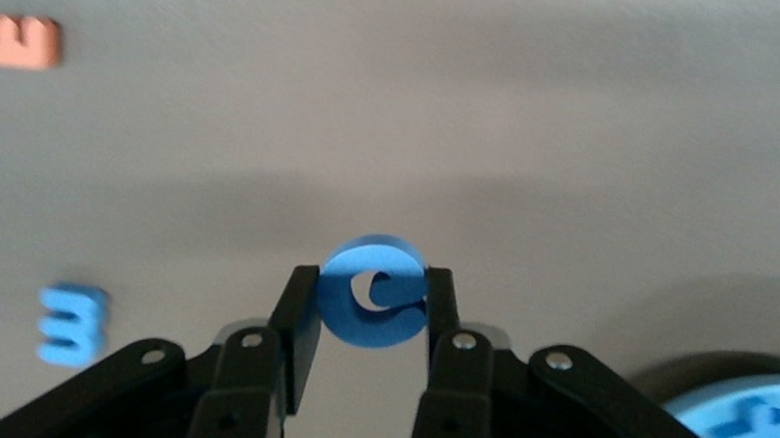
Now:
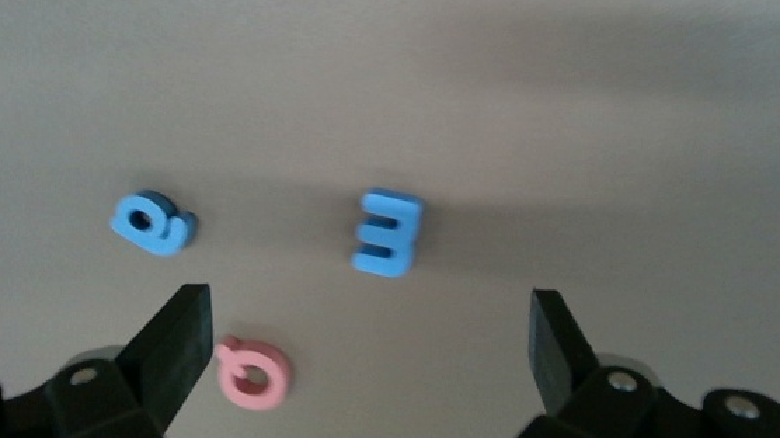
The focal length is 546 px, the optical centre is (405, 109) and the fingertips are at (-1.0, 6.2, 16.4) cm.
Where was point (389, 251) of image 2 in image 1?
[72, 342]
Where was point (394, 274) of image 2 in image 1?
[79, 363]
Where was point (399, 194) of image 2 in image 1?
[73, 288]
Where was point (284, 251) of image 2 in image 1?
out of view
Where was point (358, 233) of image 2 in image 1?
[41, 327]
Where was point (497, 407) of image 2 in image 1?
out of view
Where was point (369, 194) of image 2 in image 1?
[42, 291]
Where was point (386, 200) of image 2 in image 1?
[62, 295]
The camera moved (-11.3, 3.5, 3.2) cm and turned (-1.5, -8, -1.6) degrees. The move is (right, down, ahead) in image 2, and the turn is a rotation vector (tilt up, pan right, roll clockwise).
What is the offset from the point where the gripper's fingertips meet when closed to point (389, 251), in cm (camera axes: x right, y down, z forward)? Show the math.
Match in image 1: (72, 342)
Lens distortion: small
Without the rotation = (72, 342) rotated by (1.5, 8, 1.6) degrees = (166, 302)
Shift in x = 166 - 389 = -223 px
Pixels from centre = 166 - 405 = -239 px
Depth = (focal length * move right - pixels from centre * move ahead) / shift = (546 * (-11.3) - (-239) * 3.2) / (-223) = (-6169.8 - (-764.8)) / (-223) = -5405 / (-223) = 24.2 cm
Right of the camera = (x - centre x) * depth / focal length = (389 - 405) * 24.2 / 546 = -0.7 cm
Down from the camera = (y - centre y) * depth / focal length = (251 - 109) * 24.2 / 546 = 6.3 cm
Offset = (right, down, depth) - fingertips = (-0.7, 6.3, 24.2) - (-1.0, 6.2, 16.4) = (0.3, 0.1, 7.8) cm
Between the fingers? no
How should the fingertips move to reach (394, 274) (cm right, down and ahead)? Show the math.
Match in image 1: (79, 363)
Lens distortion: small
Without the rotation = (79, 363) rotated by (1.5, 8, 1.6) degrees = (172, 322)
Shift in x = 172 - 394 = -222 px
Pixels from centre = 172 - 405 = -233 px
Depth = (focal length * move right - pixels from centre * move ahead) / shift = (546 * (-11.3) - (-233) * 3.2) / (-222) = (-6169.8 - (-745.6)) / (-222) = -5424.2 / (-222) = 24.4 cm
Right of the camera = (x - centre x) * depth / focal length = (394 - 405) * 24.4 / 546 = -0.5 cm
Down from the camera = (y - centre y) * depth / focal length = (274 - 109) * 24.4 / 546 = 7.4 cm
Offset = (right, down, depth) - fingertips = (-0.5, 7.4, 24.4) - (-1.0, 6.2, 16.4) = (0.5, 1.2, 8.0) cm
Between the fingers? no
